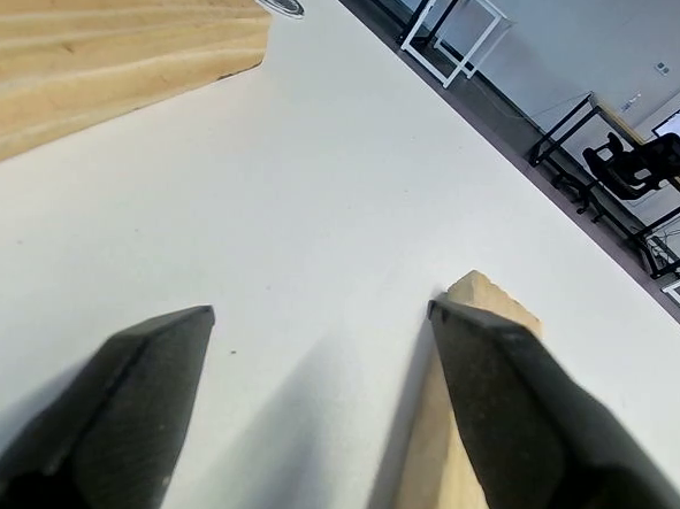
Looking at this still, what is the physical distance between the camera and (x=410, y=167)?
0.815 ft

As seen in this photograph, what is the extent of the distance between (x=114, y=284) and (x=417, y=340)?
0.116m

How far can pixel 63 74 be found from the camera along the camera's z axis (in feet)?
0.366

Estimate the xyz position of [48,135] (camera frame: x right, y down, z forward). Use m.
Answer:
(-0.098, -0.040, 0.117)

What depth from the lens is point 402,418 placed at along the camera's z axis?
122 mm

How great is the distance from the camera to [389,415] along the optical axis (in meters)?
0.121

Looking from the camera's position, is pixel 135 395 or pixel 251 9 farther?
pixel 251 9

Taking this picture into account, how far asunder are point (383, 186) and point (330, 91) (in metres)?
0.087

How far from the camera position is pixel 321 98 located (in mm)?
239

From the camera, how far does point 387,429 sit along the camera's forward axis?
0.383ft

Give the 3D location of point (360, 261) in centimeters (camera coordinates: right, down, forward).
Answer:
(1.0, 0.4, 16.6)

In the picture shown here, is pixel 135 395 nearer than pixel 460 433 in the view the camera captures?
Yes

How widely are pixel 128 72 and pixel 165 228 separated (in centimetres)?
6.5

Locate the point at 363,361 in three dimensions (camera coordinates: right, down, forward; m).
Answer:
(0.009, 0.041, 0.130)

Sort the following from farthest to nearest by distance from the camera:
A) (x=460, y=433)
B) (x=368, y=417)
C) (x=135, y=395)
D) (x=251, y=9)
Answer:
(x=251, y=9), (x=368, y=417), (x=460, y=433), (x=135, y=395)

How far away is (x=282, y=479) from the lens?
92 millimetres

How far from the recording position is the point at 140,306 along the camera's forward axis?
0.338 feet

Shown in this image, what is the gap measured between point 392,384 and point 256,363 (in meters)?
0.053

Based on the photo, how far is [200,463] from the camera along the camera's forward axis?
0.085m

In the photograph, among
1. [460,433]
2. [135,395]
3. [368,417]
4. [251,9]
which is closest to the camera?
[135,395]

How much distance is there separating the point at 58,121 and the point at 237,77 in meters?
0.108

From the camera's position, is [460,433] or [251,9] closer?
[460,433]
